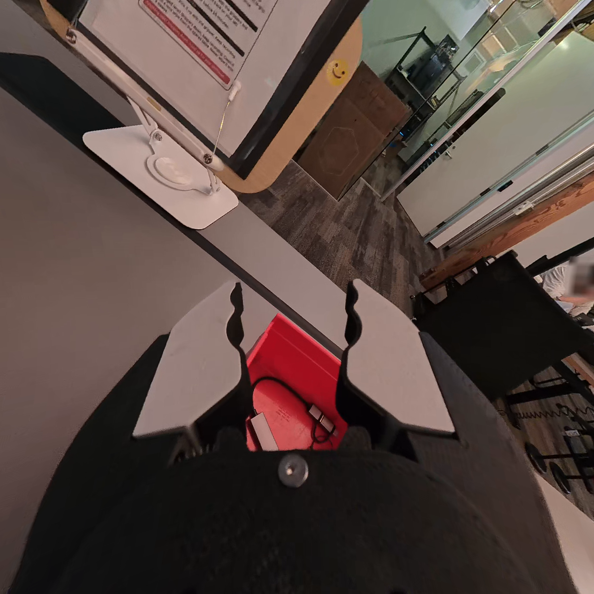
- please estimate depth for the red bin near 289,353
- Depth: 13 inches.
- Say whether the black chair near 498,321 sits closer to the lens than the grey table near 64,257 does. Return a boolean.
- false
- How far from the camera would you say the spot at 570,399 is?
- Its depth is about 146 inches.
